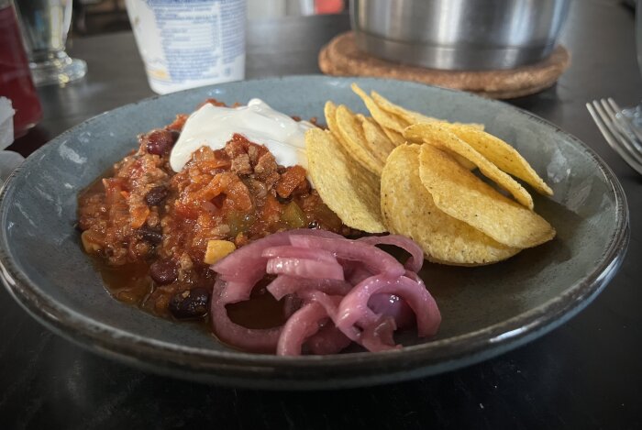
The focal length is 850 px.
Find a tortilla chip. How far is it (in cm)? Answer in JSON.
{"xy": [429, 218], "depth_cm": 36.3}
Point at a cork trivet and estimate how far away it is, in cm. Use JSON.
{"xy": [465, 81], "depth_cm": 54.3}
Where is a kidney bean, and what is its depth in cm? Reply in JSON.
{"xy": [190, 303], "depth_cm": 33.3}
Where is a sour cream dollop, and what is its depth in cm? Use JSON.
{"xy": [247, 126], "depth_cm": 40.1}
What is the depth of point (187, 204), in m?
0.375
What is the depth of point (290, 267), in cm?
31.6
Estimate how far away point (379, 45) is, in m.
0.567
